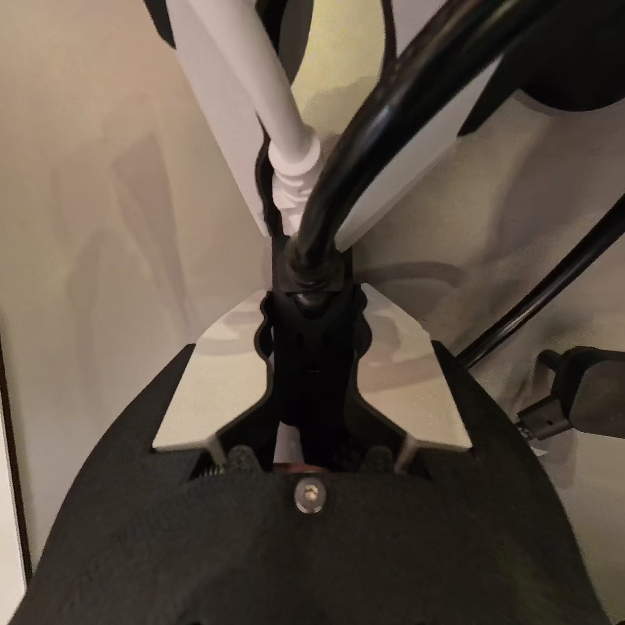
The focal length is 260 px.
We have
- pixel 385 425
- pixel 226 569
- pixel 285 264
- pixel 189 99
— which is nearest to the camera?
pixel 226 569

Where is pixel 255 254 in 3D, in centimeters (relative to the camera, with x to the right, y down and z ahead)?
(-3.2, -3.3, 14.8)

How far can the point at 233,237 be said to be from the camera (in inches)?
5.83

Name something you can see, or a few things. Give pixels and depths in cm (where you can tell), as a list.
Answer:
- braided cable (546, 290)
- thick black cord (389, 135)
- narrow black power strip (311, 365): 12.2 cm
- white plug (292, 182): 7.5 cm

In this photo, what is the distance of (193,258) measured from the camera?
14.9 centimetres

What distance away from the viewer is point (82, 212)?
0.490ft

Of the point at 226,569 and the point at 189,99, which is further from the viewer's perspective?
the point at 189,99

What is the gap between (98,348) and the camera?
150 mm

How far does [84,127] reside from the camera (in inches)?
5.84

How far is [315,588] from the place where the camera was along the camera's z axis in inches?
1.53

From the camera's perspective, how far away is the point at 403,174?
7.3 cm

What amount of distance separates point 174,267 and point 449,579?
6.36 inches

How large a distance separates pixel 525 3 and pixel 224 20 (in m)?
0.045

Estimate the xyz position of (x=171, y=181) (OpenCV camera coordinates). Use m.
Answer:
(-0.080, -0.074, 0.148)

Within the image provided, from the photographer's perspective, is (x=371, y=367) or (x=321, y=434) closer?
(x=371, y=367)

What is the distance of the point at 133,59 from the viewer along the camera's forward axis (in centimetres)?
14.7

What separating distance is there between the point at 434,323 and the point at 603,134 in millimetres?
136

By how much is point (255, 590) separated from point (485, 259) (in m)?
0.164
